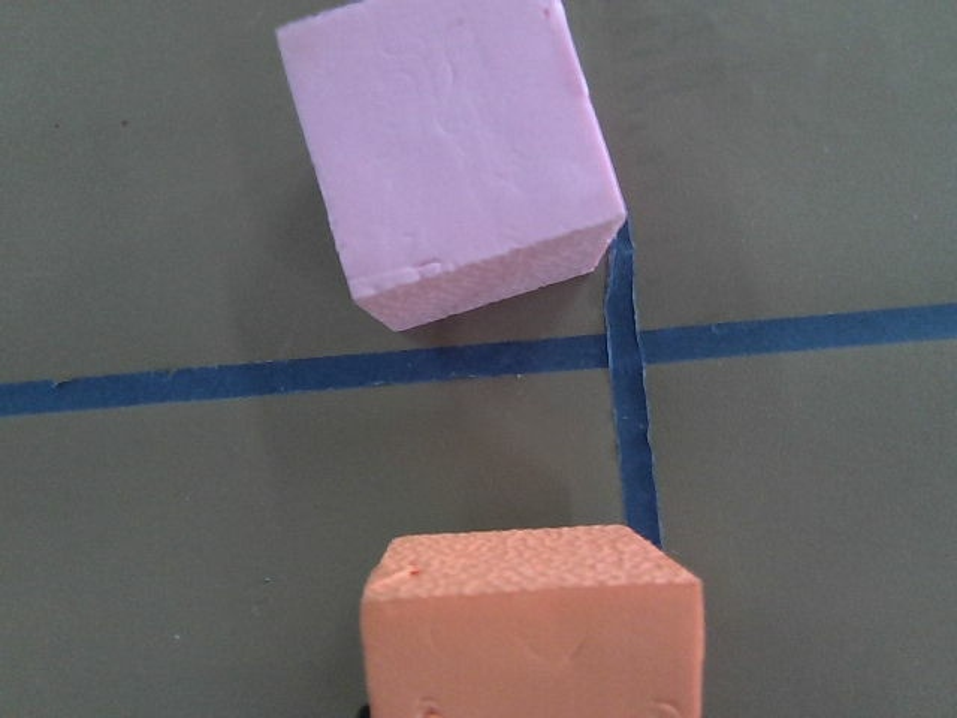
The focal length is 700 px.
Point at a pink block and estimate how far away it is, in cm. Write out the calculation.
Location: (459, 153)
Endpoints: (320, 184), (589, 101)
Size in pixels = sqrt((589 - 320)^2 + (184 - 101)^2) = 282 px
Physical size ≈ 5.8 cm
Depth = focal length * physical size / size in pixels = 700 * 5.8 / 282 = 14.4 cm
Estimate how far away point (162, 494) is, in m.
0.198
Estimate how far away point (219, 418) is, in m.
0.199
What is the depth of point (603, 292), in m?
0.199
